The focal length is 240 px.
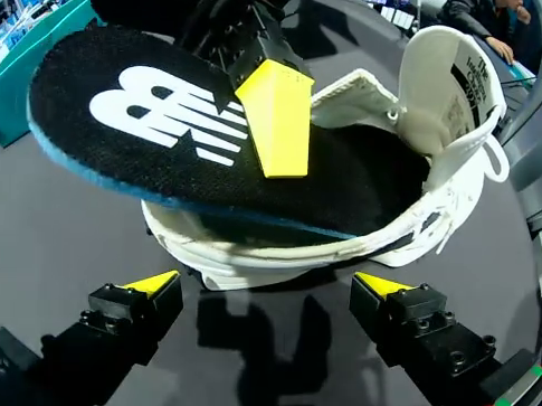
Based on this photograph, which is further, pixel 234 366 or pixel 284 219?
pixel 234 366

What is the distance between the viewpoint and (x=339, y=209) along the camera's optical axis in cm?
9.9

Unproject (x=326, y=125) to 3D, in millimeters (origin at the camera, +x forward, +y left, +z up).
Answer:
(133, -33, 46)

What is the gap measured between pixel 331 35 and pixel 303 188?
1.238ft

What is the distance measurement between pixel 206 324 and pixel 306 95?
0.557ft

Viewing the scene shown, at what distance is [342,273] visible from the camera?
17.9cm

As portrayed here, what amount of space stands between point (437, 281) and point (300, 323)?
0.133m

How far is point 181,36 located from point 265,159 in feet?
0.340

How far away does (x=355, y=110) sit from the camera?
0.123 meters

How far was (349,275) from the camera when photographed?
0.584 ft

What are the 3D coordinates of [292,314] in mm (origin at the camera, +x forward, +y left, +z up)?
(167, -16, -86)

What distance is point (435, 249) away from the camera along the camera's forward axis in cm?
18.3

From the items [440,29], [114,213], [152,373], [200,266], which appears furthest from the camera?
[114,213]

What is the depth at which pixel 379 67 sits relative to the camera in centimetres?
28.8

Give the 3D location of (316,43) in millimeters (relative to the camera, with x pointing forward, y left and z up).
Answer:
(308, -71, 252)

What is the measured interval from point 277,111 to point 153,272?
170mm

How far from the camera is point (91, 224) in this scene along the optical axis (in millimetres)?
190

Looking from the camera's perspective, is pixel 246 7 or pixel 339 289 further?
pixel 339 289

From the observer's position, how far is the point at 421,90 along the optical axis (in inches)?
3.79

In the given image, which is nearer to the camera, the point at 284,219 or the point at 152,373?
the point at 284,219

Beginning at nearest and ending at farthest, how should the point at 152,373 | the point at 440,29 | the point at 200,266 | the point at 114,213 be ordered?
the point at 440,29 → the point at 200,266 → the point at 152,373 → the point at 114,213

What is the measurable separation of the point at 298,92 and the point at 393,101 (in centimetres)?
7.2

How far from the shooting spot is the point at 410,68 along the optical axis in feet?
0.293
